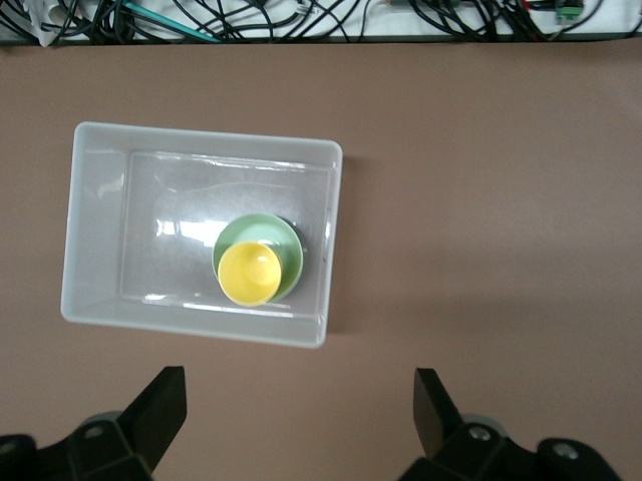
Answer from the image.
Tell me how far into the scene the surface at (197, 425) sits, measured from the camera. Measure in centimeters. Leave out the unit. 55.9
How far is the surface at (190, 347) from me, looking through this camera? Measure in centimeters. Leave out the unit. 55.9
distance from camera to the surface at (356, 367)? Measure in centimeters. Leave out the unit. 54.9
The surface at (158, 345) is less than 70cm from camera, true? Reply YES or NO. YES
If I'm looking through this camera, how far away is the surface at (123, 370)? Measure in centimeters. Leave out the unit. 56.3
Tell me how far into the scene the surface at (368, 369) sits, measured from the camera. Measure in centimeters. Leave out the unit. 54.8
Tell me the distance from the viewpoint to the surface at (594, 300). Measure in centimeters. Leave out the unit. 53.4
